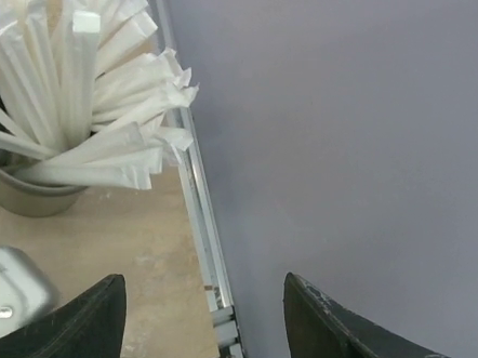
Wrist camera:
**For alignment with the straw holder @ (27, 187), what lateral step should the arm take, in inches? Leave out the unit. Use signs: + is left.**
4.8

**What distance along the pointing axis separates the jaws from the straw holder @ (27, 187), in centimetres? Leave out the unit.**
12.7

